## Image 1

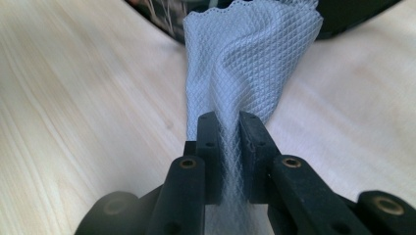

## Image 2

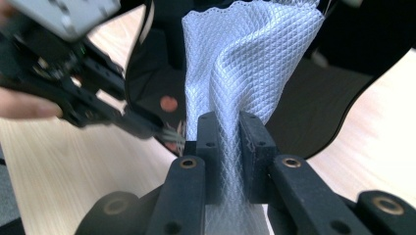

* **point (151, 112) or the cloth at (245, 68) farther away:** Point (151, 112).
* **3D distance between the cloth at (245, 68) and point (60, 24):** 11.2 centimeters.
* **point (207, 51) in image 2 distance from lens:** 11.4 centimeters.
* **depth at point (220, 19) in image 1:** 10.8 centimeters.
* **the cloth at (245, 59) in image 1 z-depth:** 10.1 centimeters.
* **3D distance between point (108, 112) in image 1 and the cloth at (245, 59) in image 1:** 10.4 centimeters.
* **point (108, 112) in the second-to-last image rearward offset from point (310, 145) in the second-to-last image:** 2.8 centimeters.
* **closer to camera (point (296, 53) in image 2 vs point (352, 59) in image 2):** Point (296, 53) in image 2.
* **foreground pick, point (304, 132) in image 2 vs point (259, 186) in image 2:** Point (259, 186) in image 2.
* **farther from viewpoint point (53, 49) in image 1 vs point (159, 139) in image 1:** Point (53, 49) in image 1.
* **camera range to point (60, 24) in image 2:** 12.5 centimeters.
